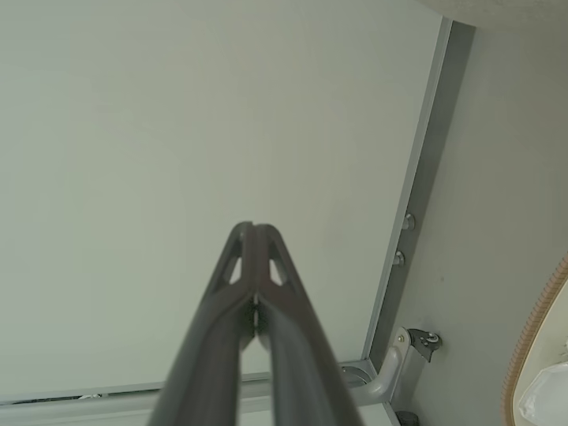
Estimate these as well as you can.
Prompt: distance the surface at x=319, y=115 and the surface at x=549, y=1
No need to be exact. Reply in plain English.
Response: Approximately 20 in.

Prompt: distance the surface at x=72, y=50 and the surface at x=153, y=143
No need to be exact. Reply in plain English.
Response: Approximately 7 in.

Prompt: distance the surface at x=560, y=310 and the surface at x=379, y=141
No need to be exact. Reply in plain English.
Response: Approximately 17 in.

Prompt: Less than 10 in from the camera: is that where the surface at x=72, y=50 is?
Response: no

Prompt: Range to the surface at x=153, y=143? No need to be exact. Reply in plain English.
Response: Its depth is about 26 in.

